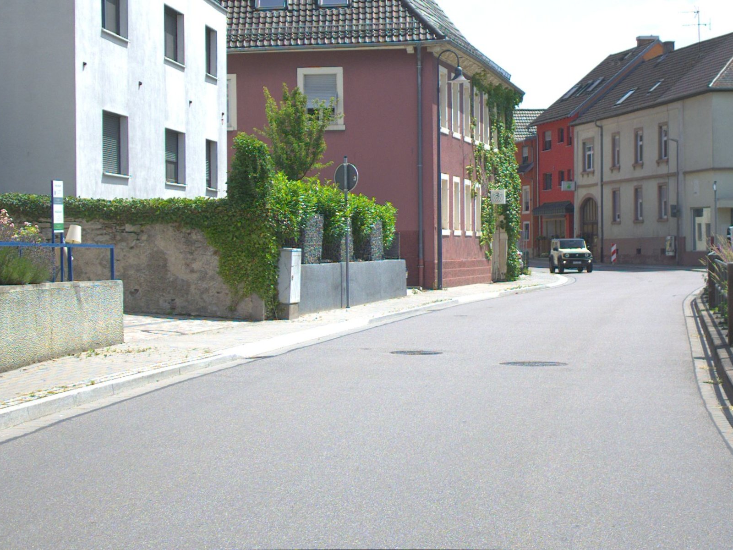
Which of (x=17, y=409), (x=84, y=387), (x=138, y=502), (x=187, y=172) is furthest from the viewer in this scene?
(x=187, y=172)

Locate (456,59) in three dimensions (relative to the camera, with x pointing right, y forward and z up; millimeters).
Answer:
(2794, 48330, 6579)

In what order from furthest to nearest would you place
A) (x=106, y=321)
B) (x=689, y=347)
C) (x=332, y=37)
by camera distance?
(x=332, y=37), (x=689, y=347), (x=106, y=321)

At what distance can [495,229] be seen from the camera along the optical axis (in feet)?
180

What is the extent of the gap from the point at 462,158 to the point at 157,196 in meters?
16.7

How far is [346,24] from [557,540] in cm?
3994

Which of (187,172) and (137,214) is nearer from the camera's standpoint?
(137,214)

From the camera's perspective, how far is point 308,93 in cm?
4063

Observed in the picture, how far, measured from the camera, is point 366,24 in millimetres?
46879

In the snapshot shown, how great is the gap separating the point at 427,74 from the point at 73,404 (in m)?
34.0

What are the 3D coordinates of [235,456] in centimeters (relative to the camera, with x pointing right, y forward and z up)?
(-91, 1086, -125)

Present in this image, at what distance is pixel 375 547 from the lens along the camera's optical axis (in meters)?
7.72

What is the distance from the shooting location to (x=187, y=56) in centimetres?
3751

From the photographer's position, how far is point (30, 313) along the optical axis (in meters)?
16.4

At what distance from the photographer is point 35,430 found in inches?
481

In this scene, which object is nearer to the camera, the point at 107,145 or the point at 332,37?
the point at 107,145

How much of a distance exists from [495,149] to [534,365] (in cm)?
3655

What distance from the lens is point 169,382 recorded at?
16.1m

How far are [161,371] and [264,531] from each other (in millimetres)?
8423

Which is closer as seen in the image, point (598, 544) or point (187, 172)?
point (598, 544)

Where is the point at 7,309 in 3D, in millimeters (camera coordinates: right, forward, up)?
(-3576, 15622, -341)

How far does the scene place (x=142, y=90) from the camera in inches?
1307

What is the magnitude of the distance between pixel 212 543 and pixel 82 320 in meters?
10.9
